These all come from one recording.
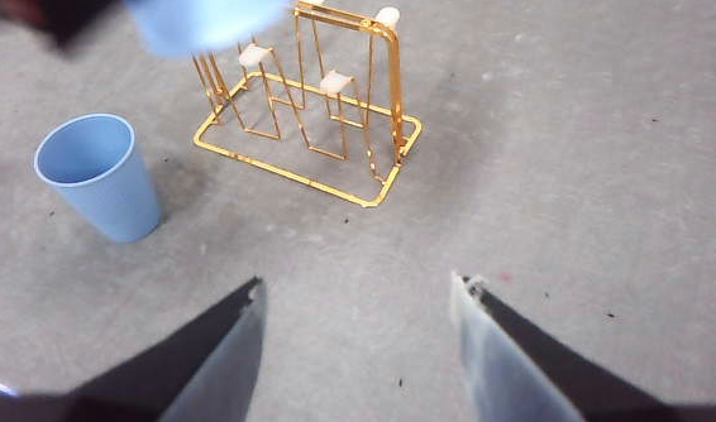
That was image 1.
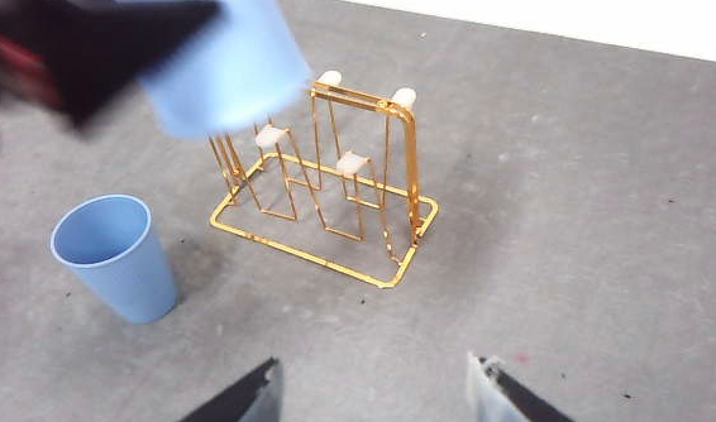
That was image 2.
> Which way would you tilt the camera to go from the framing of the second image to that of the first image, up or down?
down
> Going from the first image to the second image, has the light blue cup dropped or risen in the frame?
dropped
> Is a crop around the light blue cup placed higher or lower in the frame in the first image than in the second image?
higher
